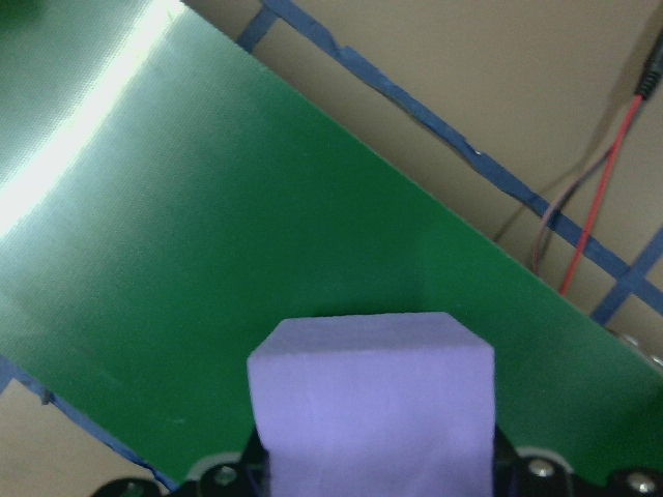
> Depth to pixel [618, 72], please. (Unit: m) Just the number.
0.246
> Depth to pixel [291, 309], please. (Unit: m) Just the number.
0.186
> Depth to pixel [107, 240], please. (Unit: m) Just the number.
0.184
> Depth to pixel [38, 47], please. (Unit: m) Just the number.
0.180
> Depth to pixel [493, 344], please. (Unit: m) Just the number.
0.187
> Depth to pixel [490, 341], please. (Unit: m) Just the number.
0.187
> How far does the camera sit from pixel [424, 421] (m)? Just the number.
0.125
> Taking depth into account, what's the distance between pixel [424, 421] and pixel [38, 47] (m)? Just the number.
0.190
